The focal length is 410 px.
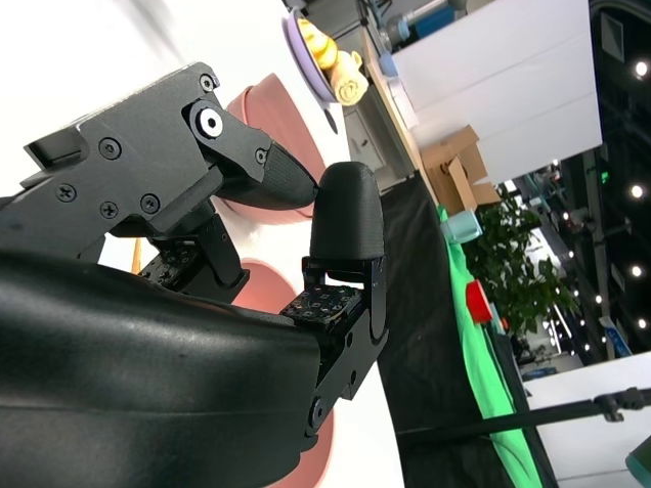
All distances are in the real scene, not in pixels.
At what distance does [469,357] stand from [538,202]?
360.1 centimetres

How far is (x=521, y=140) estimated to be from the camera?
2.188m

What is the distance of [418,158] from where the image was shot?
1974 millimetres

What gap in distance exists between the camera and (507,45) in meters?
1.857

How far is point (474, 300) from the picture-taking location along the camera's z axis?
2.995 feet

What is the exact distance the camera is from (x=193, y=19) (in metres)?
0.449

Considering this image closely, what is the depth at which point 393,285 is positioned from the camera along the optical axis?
98.6 centimetres

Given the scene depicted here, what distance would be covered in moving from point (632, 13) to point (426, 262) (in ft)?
10.170

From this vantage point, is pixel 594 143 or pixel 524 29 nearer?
pixel 524 29

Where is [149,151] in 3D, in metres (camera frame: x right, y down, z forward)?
(-0.032, -0.017, 0.074)

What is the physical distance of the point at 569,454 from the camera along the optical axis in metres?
1.555

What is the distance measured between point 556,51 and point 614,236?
3022 millimetres

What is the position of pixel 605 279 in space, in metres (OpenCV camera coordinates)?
(3.029, 0.388, 4.300)

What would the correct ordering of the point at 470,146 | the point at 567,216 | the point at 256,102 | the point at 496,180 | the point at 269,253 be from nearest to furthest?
the point at 256,102, the point at 269,253, the point at 470,146, the point at 496,180, the point at 567,216

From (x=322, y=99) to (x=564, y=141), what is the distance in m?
1.960

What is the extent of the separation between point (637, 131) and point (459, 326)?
11.748 ft

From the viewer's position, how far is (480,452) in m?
0.715

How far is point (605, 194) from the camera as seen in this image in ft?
12.509

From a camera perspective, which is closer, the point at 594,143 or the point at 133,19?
the point at 133,19

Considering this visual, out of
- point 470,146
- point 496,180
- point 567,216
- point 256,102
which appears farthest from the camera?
point 567,216

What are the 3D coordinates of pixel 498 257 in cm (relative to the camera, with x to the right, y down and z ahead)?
(157.0, 12.1, 363.3)

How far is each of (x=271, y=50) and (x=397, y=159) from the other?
1344mm
